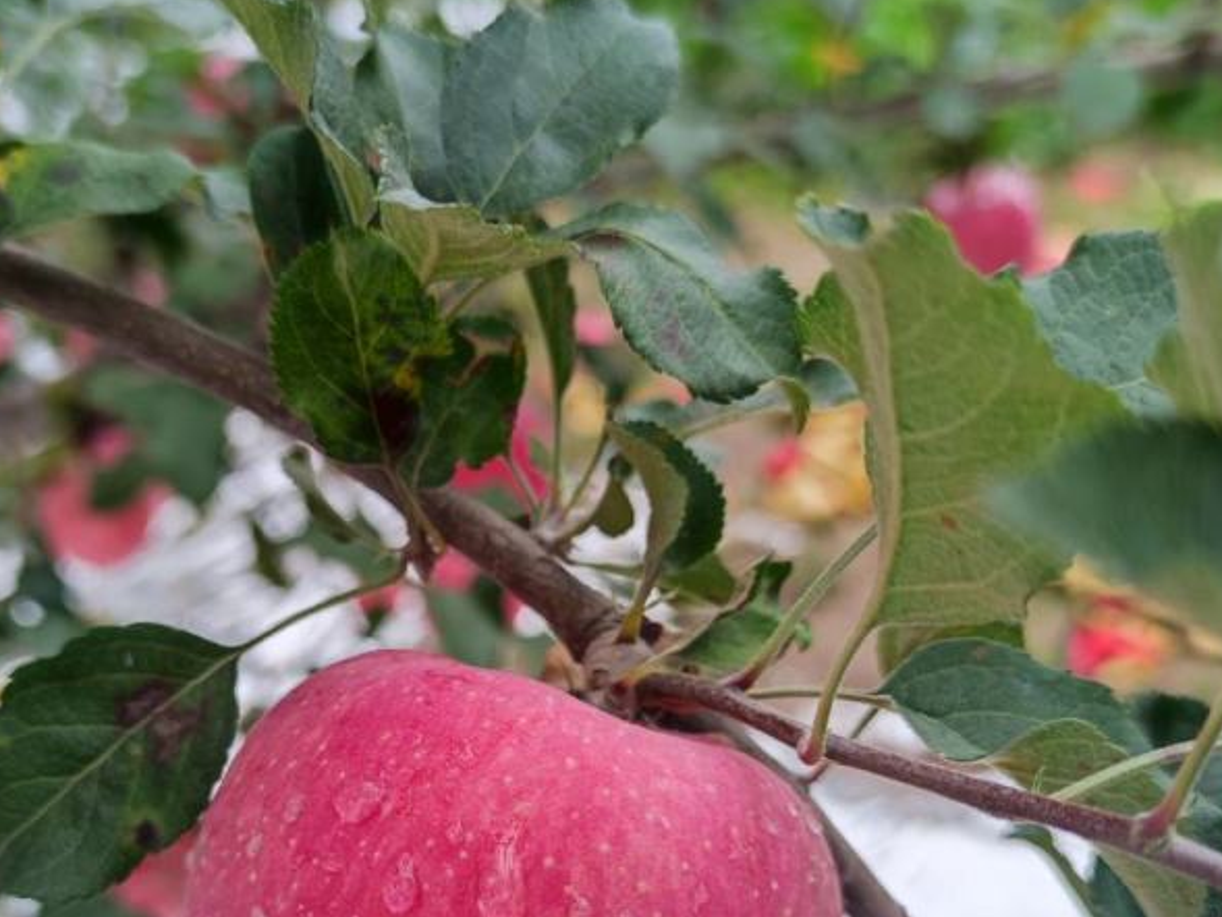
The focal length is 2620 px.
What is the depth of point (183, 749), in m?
0.386
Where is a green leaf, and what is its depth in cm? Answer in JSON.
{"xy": [945, 418], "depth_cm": 30.5}
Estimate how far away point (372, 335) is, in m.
0.351
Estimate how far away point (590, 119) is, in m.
0.371
